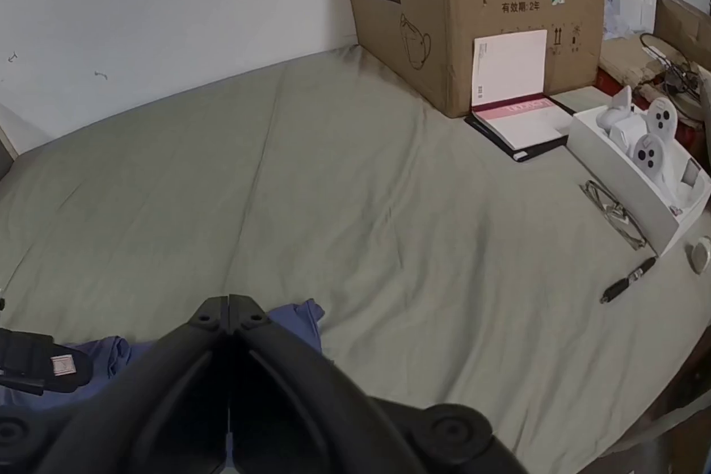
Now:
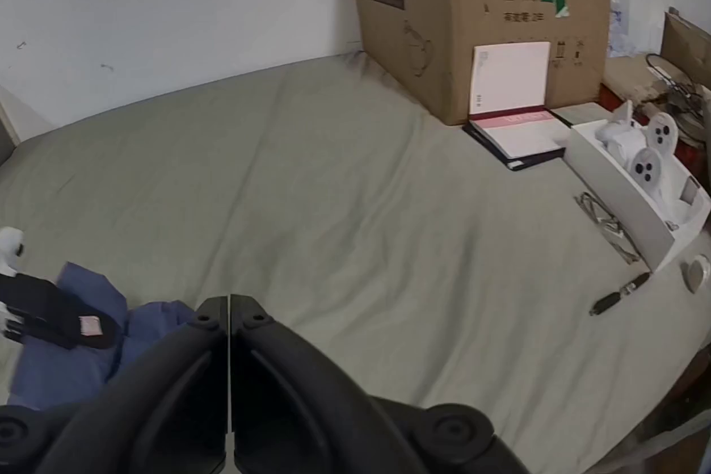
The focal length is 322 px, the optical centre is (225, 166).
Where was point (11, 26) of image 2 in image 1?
[1, 39]
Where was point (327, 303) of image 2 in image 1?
[346, 307]
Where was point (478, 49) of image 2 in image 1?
[478, 41]
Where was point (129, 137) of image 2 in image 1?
[129, 145]
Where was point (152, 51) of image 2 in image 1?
[146, 57]
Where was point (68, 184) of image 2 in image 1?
[71, 198]
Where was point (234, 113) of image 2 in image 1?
[235, 116]
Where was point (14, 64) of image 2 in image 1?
[7, 77]
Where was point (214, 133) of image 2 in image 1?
[216, 138]
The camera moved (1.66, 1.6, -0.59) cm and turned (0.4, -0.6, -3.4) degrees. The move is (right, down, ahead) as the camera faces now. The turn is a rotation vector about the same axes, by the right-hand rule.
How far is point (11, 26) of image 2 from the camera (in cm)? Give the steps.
Match in image 1: (1, 39)
Lens distortion: too large to triangulate
Estimated depth ≈ 104.0 cm
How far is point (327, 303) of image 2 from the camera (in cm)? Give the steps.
Match in image 1: (346, 307)
Lens distortion: too large to triangulate
Estimated depth ≈ 32.7 cm
